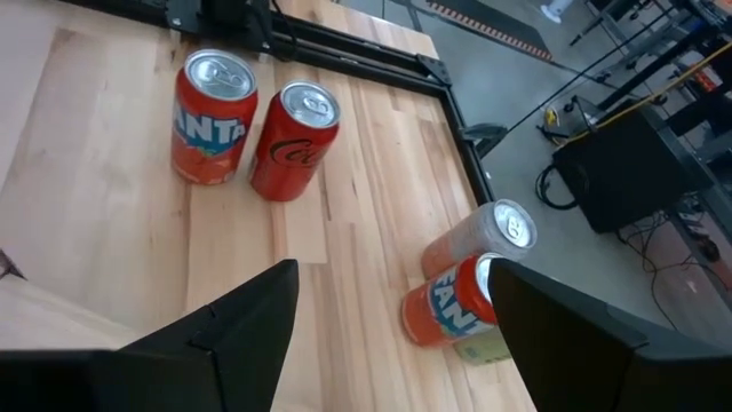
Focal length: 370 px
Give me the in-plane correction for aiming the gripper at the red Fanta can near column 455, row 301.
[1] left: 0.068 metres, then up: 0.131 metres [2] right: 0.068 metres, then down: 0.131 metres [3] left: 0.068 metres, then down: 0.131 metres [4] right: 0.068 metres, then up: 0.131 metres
[2] right: 0.068 metres, then down: 0.131 metres
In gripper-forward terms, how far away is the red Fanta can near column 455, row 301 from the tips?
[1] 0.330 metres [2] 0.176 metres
[2] 0.176 metres
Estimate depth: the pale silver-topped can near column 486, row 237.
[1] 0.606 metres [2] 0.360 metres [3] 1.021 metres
[2] 0.360 metres
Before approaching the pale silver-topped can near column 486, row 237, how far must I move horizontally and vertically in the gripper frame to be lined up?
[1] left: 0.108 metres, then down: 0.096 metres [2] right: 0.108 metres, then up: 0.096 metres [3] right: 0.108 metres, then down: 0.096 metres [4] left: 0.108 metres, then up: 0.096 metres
[3] right: 0.108 metres, then down: 0.096 metres
